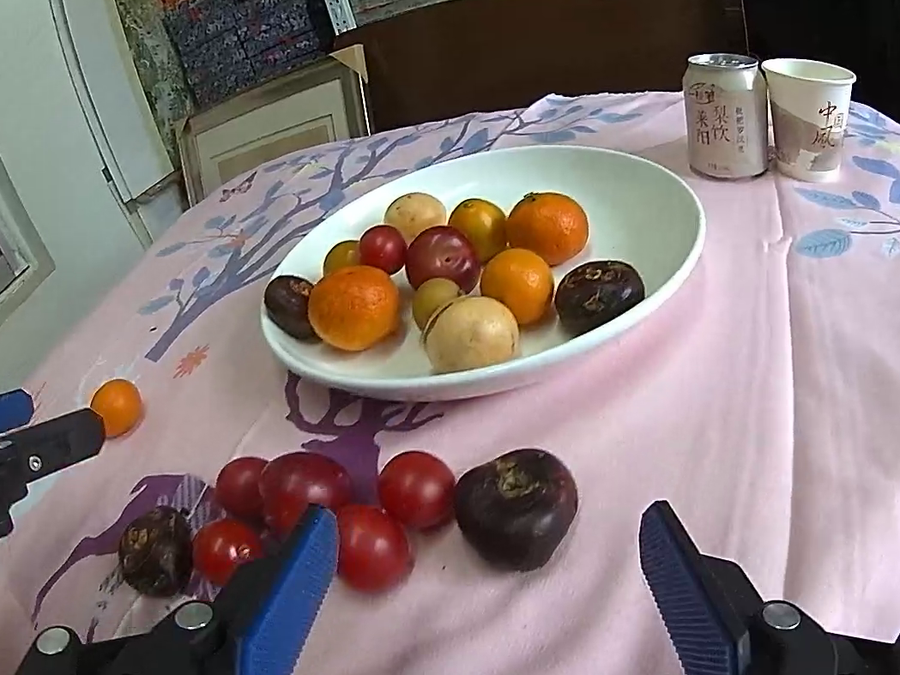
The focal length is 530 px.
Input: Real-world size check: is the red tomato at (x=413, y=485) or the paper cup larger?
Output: paper cup
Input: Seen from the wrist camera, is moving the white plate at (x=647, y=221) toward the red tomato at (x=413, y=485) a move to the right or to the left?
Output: left
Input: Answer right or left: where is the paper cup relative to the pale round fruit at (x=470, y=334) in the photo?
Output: right
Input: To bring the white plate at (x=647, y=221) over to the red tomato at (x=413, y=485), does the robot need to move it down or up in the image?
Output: down
